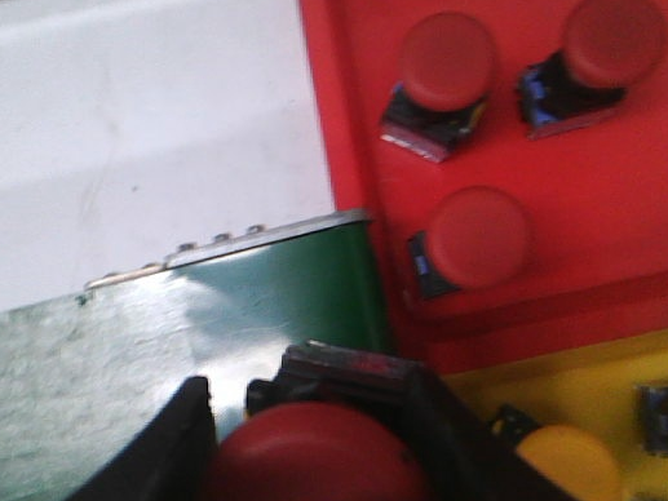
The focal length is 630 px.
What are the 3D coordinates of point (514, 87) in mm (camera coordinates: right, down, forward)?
(88, -80, 316)

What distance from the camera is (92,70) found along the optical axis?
0.327 metres

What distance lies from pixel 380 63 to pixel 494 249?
137 mm

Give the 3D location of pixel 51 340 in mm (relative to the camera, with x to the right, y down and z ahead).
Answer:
(-107, 34, 237)

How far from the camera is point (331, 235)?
0.242 meters

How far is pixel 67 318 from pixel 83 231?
88 millimetres

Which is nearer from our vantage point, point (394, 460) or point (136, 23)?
point (394, 460)

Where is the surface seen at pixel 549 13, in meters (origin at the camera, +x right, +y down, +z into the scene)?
(0.108, -0.119, 0.326)

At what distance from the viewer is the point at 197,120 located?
12.73 inches

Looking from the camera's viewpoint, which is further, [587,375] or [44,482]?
[587,375]

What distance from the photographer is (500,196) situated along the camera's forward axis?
234 millimetres

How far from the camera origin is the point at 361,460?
0.087 meters

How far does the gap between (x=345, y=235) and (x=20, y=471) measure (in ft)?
0.486

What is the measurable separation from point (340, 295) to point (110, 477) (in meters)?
0.164

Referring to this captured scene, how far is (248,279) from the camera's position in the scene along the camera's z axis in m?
0.240

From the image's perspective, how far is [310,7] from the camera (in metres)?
0.300

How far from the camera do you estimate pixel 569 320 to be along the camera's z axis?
27.3 cm

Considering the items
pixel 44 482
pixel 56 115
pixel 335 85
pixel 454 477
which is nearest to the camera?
pixel 454 477

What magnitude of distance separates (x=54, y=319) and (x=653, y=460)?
0.863 feet

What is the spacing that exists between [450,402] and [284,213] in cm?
22.3

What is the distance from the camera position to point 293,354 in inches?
4.56

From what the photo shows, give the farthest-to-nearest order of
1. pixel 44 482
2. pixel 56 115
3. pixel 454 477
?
pixel 56 115
pixel 44 482
pixel 454 477

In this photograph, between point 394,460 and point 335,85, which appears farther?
point 335,85
